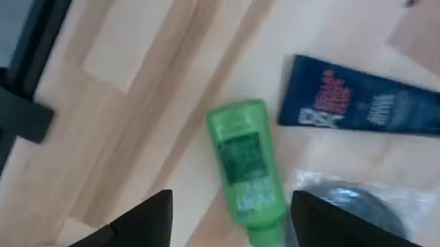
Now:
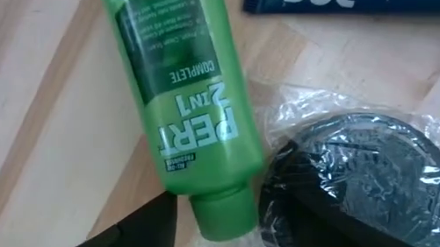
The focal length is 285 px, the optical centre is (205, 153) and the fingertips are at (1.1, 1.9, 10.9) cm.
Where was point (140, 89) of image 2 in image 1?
[227, 178]
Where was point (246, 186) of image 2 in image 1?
[276, 224]
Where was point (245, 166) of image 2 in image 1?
[276, 215]
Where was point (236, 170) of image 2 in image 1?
[272, 217]
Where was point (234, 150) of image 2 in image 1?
[271, 208]
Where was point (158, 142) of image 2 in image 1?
[235, 203]
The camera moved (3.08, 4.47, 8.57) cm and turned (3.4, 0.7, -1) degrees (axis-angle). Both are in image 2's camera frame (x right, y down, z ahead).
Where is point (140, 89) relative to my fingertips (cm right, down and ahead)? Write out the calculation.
In image 1: (227, 178)
Lens distortion: small
Without the rotation = (227, 178) rotated by (-3.4, -0.7, 1) degrees = (223, 195)
Shift in y = 195 - 89 = 106 px
Pixels from centre = 195 - 153 = 42 px
Depth = (focal length * move down - pixels from centre * move ahead) / shift = (285 * 4.47 - 42 * 8.57) / 106 = (1273.95 - 359.94) / 106 = 914.01 / 106 = 8.6 cm
Right of the camera = (x - centre x) * depth / focal length = (140 - 205) * 8.6 / 285 = -2.0 cm
Down from the camera = (y - centre y) * depth / focal length = (89 - 153) * 8.6 / 285 = -1.9 cm
Offset = (right, down, depth) - fingertips = (-2.0, -1.9, 8.6) - (1.1, 1.9, 10.9) = (-3.1, -3.8, -2.3) cm
Would closing now pinch that exact spot? no
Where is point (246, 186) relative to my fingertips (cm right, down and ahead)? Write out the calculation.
In image 1: (276, 224)
Lens distortion: small
Without the rotation = (276, 224) rotated by (-3.4, -0.7, 1) degrees = (272, 243)
Shift in y = 243 - 186 = 57 px
Pixels from centre = 243 - 153 = 90 px
Depth = (focal length * move down - pixels from centre * move ahead) / shift = (285 * 4.47 - 90 * 8.57) / 57 = (1273.95 - 771.3) / 57 = 502.65 / 57 = 8.8 cm
Right of the camera = (x - centre x) * depth / focal length = (246 - 205) * 8.8 / 285 = 1.3 cm
Down from the camera = (y - centre y) * depth / focal length = (186 - 153) * 8.8 / 285 = 1.0 cm
Offset = (right, down, depth) - fingertips = (1.3, 1.0, 8.8) - (1.1, 1.9, 10.9) = (0.2, -0.9, -2.1) cm
Would closing now pinch that exact spot? maybe
